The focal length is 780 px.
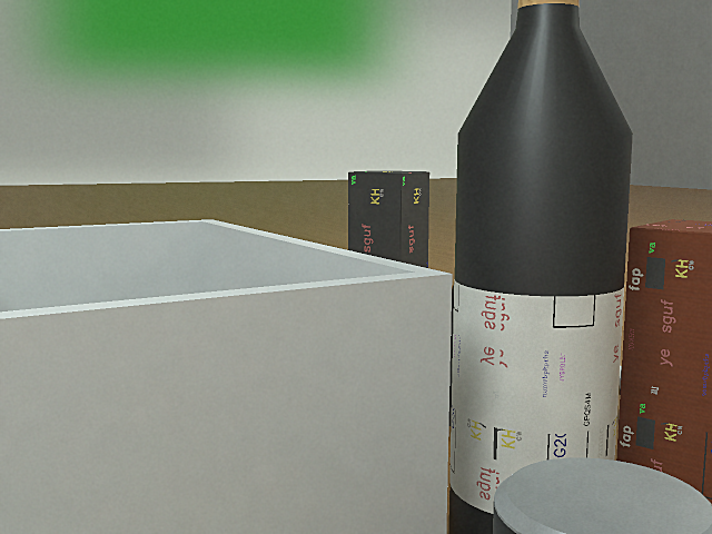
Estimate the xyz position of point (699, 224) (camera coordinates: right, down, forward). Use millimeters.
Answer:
(210, -26, 479)

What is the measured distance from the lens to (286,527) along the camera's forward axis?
0.320 meters

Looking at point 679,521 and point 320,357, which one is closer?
point 679,521

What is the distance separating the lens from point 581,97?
370 millimetres

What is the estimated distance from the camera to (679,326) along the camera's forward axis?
0.446 m

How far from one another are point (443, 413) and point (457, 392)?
6.2cm

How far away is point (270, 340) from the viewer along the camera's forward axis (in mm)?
305

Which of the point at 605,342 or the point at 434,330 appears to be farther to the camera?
the point at 605,342

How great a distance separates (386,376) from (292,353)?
0.157 feet

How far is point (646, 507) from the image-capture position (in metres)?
0.254

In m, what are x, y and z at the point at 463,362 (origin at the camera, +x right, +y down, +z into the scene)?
(0.056, 0.050, 0.408)

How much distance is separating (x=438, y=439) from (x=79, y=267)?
1.009 ft

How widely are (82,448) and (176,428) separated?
3.4 cm

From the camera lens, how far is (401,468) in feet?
1.138

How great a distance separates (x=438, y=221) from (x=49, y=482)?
7.079 feet

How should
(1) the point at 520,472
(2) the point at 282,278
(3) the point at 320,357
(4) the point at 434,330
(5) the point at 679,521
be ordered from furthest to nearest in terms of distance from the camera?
(2) the point at 282,278 > (4) the point at 434,330 > (3) the point at 320,357 > (1) the point at 520,472 > (5) the point at 679,521

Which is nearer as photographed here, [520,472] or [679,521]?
[679,521]

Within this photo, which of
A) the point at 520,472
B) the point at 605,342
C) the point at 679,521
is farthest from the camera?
the point at 605,342

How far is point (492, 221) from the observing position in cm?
38.1

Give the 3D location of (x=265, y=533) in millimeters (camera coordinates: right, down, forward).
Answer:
(-37, 108, 316)

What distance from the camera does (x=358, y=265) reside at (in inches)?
15.48

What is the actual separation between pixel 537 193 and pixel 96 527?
23.7 cm

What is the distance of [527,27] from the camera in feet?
1.270
